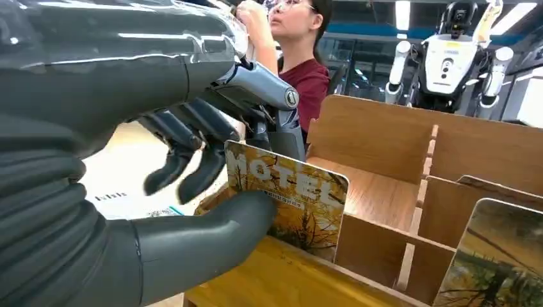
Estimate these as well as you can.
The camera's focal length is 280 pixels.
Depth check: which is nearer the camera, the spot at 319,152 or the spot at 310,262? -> The spot at 310,262
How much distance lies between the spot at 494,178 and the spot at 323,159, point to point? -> Approximately 120 millimetres
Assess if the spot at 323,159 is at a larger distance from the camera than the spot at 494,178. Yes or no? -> Yes
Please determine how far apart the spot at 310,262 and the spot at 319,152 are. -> Approximately 142 millimetres
